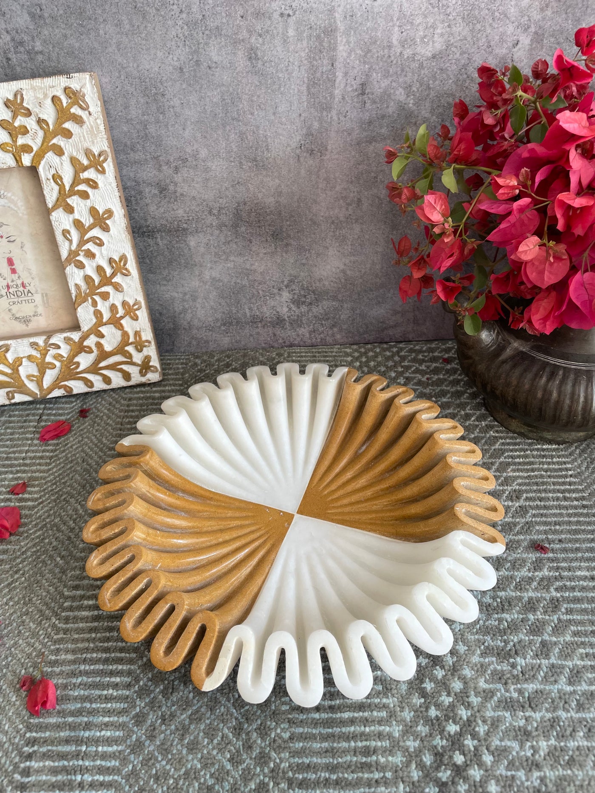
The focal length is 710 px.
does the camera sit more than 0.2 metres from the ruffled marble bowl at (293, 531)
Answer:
Yes.
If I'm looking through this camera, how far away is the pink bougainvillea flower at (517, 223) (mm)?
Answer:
506 millimetres.
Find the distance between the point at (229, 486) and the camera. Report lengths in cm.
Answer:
61.4 centimetres.
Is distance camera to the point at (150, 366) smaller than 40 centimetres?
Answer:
No.
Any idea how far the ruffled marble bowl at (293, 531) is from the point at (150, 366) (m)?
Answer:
0.255 metres.
